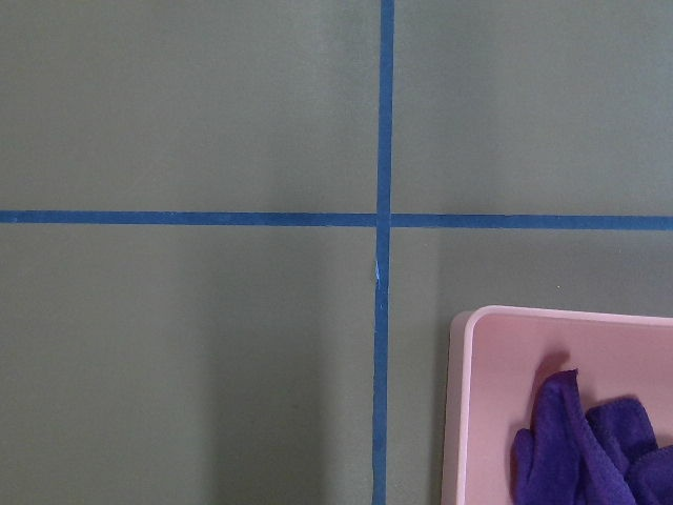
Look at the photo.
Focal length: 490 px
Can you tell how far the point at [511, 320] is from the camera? About 0.351 meters.
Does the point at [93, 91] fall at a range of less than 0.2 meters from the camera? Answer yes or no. No.
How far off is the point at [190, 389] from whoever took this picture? About 0.369 meters.
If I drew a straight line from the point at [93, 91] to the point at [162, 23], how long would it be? About 0.077 meters.
